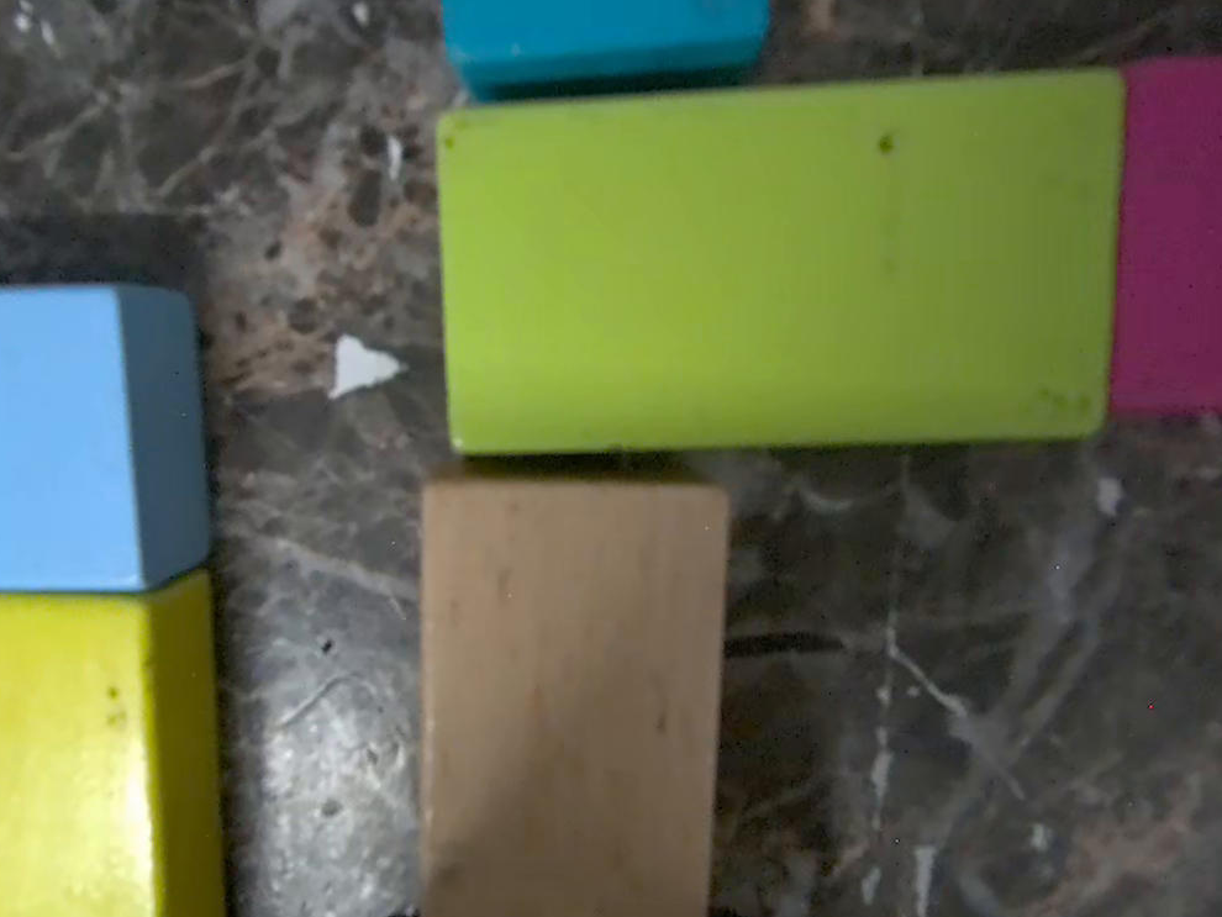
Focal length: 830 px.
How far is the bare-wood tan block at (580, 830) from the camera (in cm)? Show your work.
Real span ≈ 2.9 cm
Edge pixels: (420, 827), (712, 834)
Span in the image = √((712 - 420)² + (834 - 827)²) = 292 px
Depth = focal length × real span / span in the image = 830 × 2.9 / 292 = 8.2 cm
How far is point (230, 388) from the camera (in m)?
0.096
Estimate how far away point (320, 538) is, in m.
0.097
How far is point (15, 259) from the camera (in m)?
0.096
